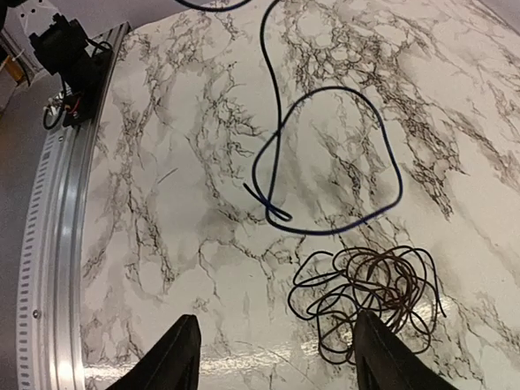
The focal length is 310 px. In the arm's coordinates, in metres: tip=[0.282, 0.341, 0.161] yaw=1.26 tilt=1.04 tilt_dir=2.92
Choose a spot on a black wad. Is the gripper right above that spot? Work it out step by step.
Black wad: at (371, 297)
Where the gripper would land: (308, 342)
Gap right in the picture ~ 0.054 m
Gap up in the picture ~ 0.032 m
Picture right, in the arm's axes = (cos(yaw), sin(yaw)) = (cos(1.26), sin(1.26)) = (0.306, 0.952)
Picture up, in the arm's axes = (-sin(yaw), cos(yaw)) = (-0.952, 0.306)
Move = gap right * picture right + gap up * picture up = 0.054 * (0.306, 0.952) + 0.032 * (-0.952, 0.306) = (-0.014, 0.061) m
New position = tip + move = (0.282, 0.341) + (-0.014, 0.061) = (0.268, 0.402) m
Length of the move = sqrt((-0.014)**2 + 0.061**2) = 0.063 m
Lined up (within 0.02 m)? 0.063 >= 0.02, so no
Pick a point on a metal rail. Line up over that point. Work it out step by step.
Metal rail: at (53, 258)
Where the gripper would land: (308, 342)
Gap right in the picture ~ -0.303 m
Gap up in the picture ~ 0.073 m
Picture right, in the arm's axes = (cos(yaw), sin(yaw)) = (cos(1.26), sin(1.26)) = (0.306, 0.952)
Picture up, in the arm's axes = (-sin(yaw), cos(yaw)) = (-0.952, 0.306)
Move = gap right * picture right + gap up * picture up = -0.303 * (0.306, 0.952) + 0.073 * (-0.952, 0.306) = (-0.162, -0.266) m
New position = tip + move = (0.282, 0.341) + (-0.162, -0.266) = (0.120, 0.075) m
Length of the move = sqrt((-0.162)**2 + (-0.266)**2) = 0.311 m
Lined up before the move (within 0.02 m)? 0.311 >= 0.02, so no
